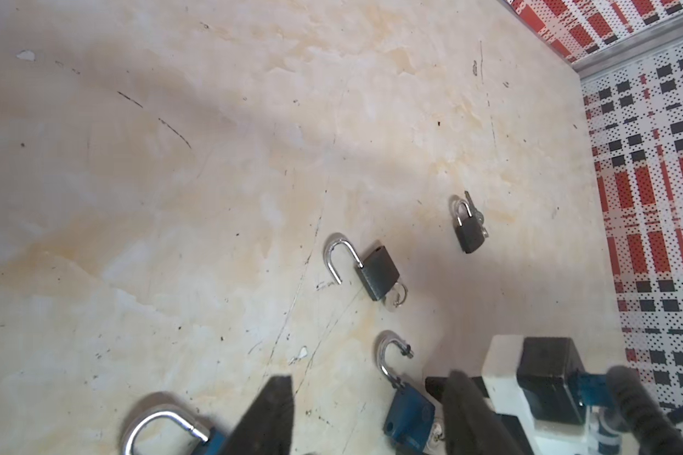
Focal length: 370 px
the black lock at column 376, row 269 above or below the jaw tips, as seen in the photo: above
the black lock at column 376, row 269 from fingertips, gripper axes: 1.0 cm right, 10.1 cm down and 17.4 cm forward
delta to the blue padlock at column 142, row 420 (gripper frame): 11.2 cm left, 9.4 cm down and 5.7 cm forward
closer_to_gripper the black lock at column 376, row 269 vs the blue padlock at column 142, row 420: blue padlock
